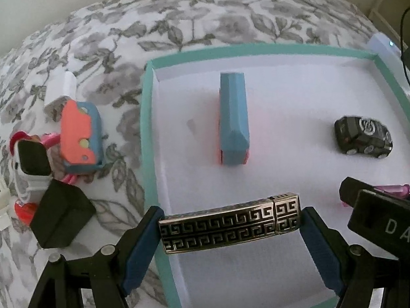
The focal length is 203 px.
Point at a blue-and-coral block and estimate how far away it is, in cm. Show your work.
Location: (234, 120)
Edges: (219, 119), (248, 119)
Size in the image = 248 - 219 = 29 px
True size ≈ 1.9 cm
Depth = focal length * true size / size in the image = 203 * 1.9 / 29 = 13.3 cm
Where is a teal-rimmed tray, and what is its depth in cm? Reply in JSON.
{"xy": [148, 140], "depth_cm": 13.7}
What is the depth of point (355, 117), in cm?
15.3
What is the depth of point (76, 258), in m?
0.121
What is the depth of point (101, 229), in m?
0.134
